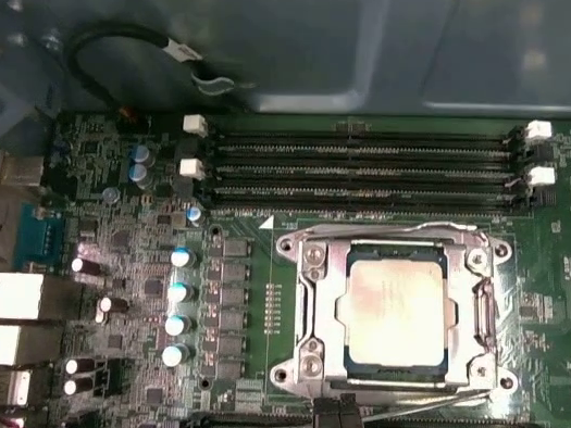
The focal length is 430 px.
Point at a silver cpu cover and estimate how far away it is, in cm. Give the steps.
Pixel: (383, 293)
Edges: (296, 308), (495, 318)
Span in pixels = √((495 - 296)² + (318 - 308)²) = 199 px
Real span ≈ 8.3 cm
Depth = focal length · real span / span in pixels = 430 · 8.3 / 199 = 17.9 cm
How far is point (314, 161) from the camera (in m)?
0.194
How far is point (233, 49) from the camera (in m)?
0.164
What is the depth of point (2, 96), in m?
0.141
